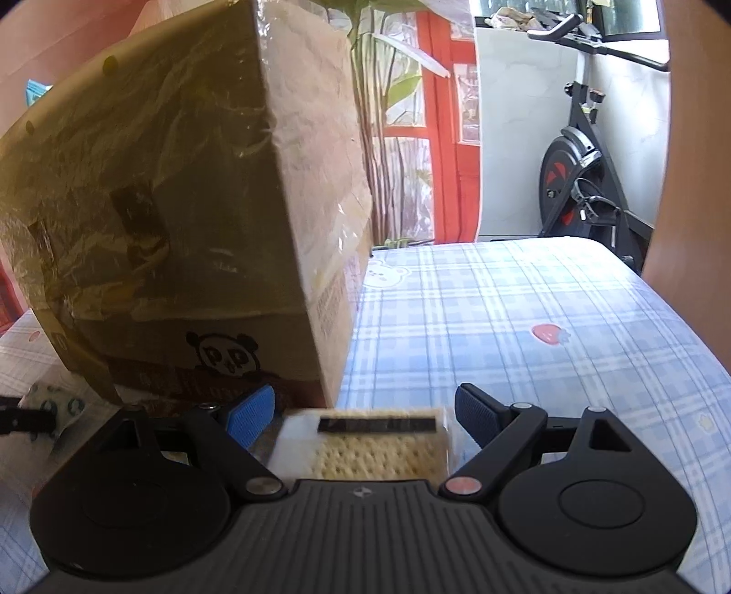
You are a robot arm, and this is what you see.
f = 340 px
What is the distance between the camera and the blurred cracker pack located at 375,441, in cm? 15.3 cm.
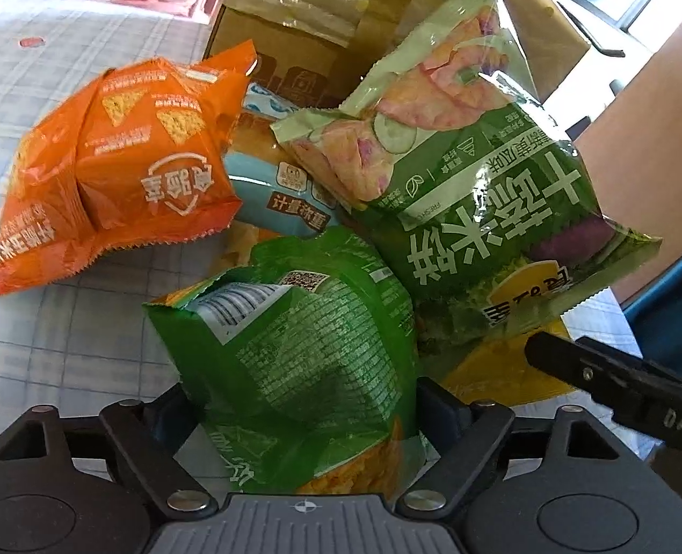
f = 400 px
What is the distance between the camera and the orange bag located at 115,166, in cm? 11.6 cm.
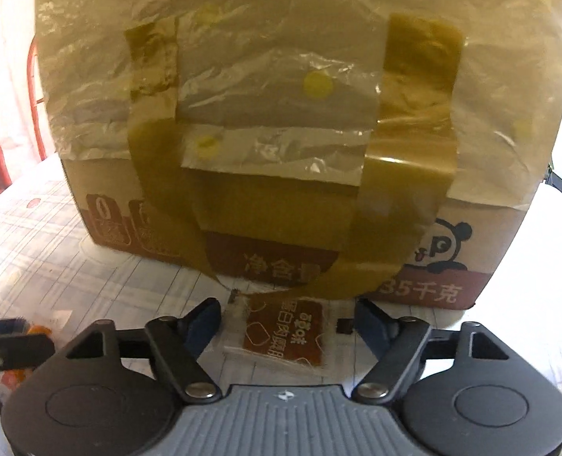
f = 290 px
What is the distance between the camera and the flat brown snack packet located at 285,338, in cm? 14.2 cm.
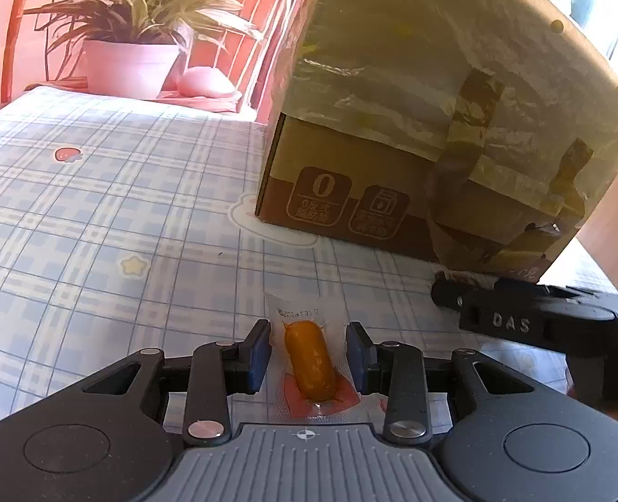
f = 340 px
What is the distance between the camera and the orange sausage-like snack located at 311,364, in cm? 13.9 cm.
